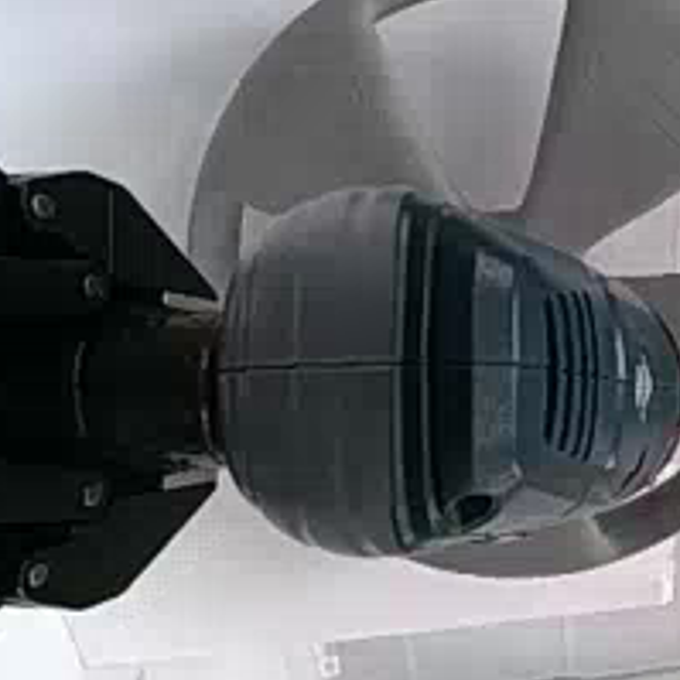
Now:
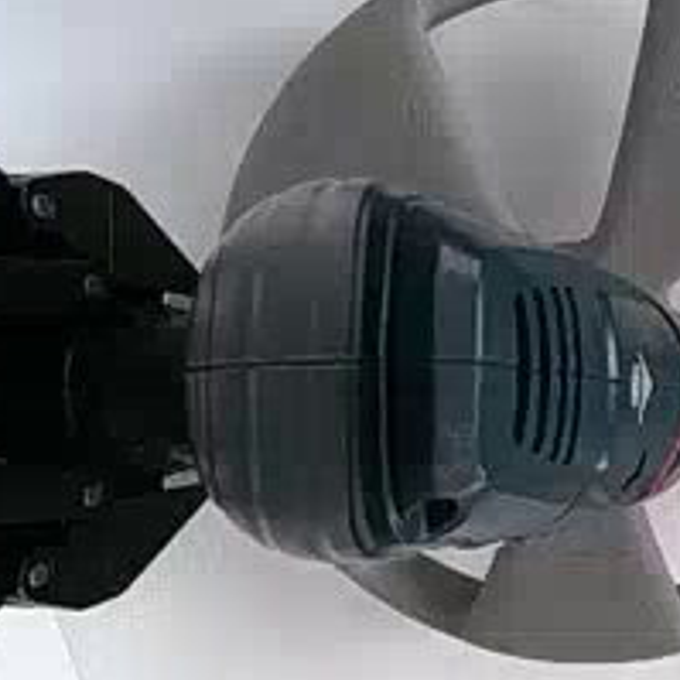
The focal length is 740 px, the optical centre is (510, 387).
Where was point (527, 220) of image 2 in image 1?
[465, 194]
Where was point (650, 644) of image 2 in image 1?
[569, 560]
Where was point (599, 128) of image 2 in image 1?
[532, 108]
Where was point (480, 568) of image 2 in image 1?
hidden
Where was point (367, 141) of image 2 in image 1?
[322, 119]
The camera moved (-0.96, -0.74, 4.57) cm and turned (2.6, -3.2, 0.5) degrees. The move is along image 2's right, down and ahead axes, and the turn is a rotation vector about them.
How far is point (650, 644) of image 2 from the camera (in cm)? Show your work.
Match in image 1: (569, 560)
Lens distortion: small
With the camera's turn undone = (569, 560) rotated by (-2.6, 3.2, -0.5) degrees = (613, 596)
Disparity in y = 596 − 644 = -48 px
Pixels from centre = 596 − 387 = 209 px
Depth = (focal length × move down − pixels from centre × move ahead) ÷ disparity = (740 × (-0.74) − 209 × 4.57) ÷ (-48) = (-547.6 − 955.13) ÷ (-48) = -1502.73 ÷ (-48) = 31.3 cm
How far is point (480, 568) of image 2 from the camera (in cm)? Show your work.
Match in image 1: hidden, so can't triangulate
Depth ≈ 40.1 cm
